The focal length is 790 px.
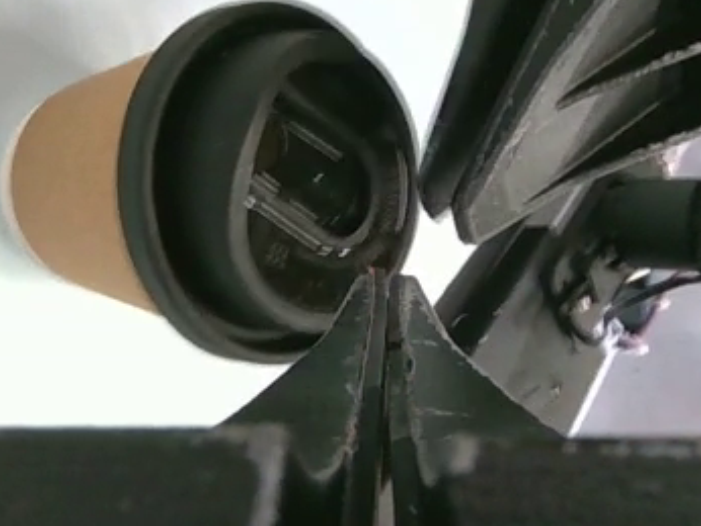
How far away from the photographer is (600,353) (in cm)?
53.8

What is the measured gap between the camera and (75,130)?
0.201m

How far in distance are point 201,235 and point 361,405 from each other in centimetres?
8.9

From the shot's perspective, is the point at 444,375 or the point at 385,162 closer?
the point at 444,375

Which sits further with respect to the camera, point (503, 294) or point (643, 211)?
point (643, 211)

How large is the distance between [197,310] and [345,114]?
59 millimetres

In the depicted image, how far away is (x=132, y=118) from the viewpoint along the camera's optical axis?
16.8 cm

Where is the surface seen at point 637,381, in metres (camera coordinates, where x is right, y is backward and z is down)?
(0.219, -0.599, 0.090)

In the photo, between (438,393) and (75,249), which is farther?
(75,249)

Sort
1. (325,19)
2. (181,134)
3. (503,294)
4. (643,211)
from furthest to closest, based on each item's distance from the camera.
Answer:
(643,211), (503,294), (325,19), (181,134)

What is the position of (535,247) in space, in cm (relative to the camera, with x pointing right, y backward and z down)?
(11.0, -46.5, -0.9)

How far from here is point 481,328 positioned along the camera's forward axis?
16.95 inches

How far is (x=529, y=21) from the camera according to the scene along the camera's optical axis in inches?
6.90

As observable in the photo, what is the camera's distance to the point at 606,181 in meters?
0.524

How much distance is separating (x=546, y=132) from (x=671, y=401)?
540 mm

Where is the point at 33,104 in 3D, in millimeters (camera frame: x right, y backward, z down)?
(-95, -240, -48)

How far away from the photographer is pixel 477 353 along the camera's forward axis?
16.79 inches

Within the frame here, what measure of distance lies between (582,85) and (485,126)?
1.04 inches

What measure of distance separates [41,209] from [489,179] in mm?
119

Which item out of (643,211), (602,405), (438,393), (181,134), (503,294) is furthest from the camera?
(602,405)

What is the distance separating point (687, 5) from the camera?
18.4 cm

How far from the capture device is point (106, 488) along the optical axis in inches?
1.38

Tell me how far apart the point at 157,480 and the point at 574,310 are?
18.73 inches
